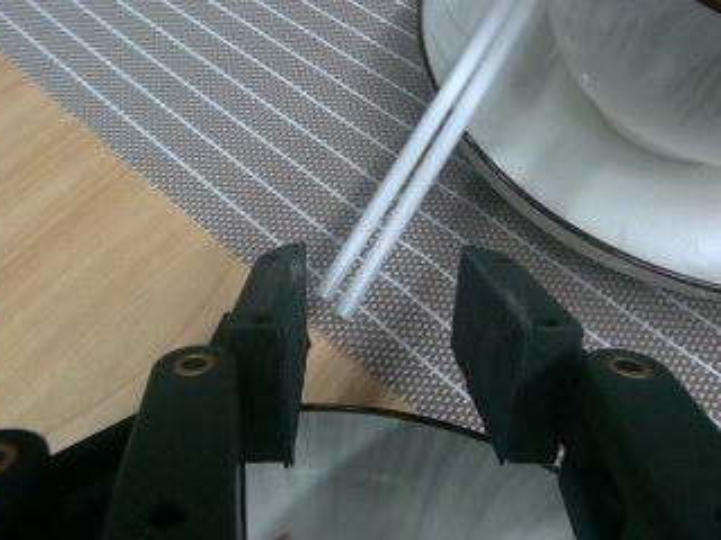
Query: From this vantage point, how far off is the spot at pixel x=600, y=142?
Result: around 16.2 cm
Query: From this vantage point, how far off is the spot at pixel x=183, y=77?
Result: around 18.3 cm
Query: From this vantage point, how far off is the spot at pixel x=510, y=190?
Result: around 12.7 cm
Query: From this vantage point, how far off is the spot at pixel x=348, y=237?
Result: around 15.4 cm
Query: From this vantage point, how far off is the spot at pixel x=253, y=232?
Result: around 15.5 cm
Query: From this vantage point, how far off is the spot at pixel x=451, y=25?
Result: around 16.3 cm
